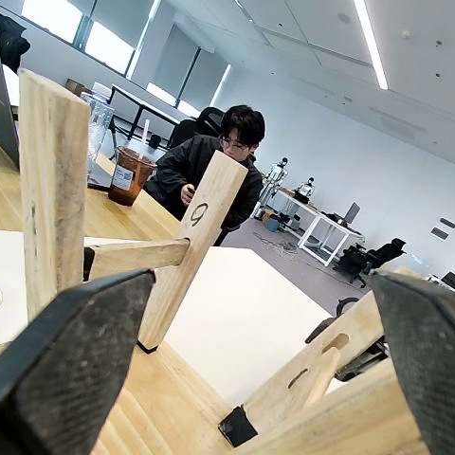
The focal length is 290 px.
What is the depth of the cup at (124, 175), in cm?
70.8
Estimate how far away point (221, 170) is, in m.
0.255
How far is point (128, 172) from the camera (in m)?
0.672
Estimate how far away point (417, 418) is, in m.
0.068
